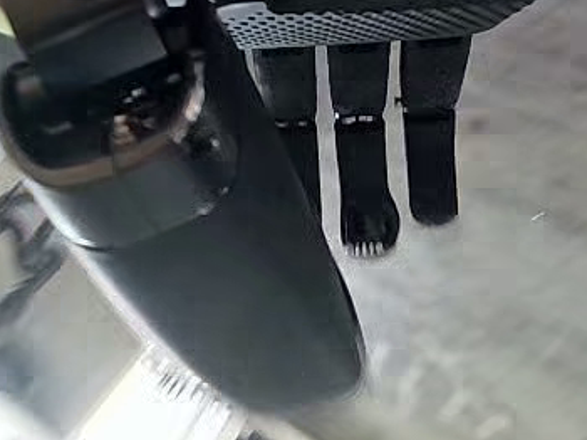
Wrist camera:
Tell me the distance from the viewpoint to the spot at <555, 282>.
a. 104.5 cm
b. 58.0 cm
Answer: a.
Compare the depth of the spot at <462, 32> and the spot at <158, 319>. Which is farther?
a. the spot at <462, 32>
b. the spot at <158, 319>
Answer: a.
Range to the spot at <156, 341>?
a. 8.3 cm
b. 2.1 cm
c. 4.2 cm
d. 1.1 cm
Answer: a.
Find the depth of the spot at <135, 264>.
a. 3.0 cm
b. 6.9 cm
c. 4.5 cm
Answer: b.
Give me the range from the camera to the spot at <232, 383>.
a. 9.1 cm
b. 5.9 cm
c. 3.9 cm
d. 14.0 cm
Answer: a.
